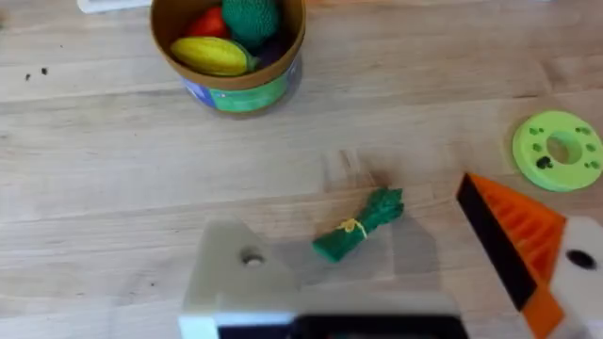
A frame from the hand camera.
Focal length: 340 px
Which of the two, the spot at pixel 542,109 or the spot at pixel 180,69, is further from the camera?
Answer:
Between the spot at pixel 180,69 and the spot at pixel 542,109, the one that lies farther from the camera is the spot at pixel 542,109.
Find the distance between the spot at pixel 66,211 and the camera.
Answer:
The distance between the lens and the spot at pixel 66,211 is 0.351 m.
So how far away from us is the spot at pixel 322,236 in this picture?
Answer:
The depth at the spot at pixel 322,236 is 0.340 m.
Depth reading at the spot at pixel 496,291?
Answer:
The camera's distance to the spot at pixel 496,291 comes out to 0.338 m.
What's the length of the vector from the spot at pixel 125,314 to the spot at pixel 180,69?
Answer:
The estimated distance from the spot at pixel 180,69 to the spot at pixel 125,314 is 0.234 m.
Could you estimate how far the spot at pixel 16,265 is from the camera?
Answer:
The camera's distance to the spot at pixel 16,265 comes out to 0.335 m.
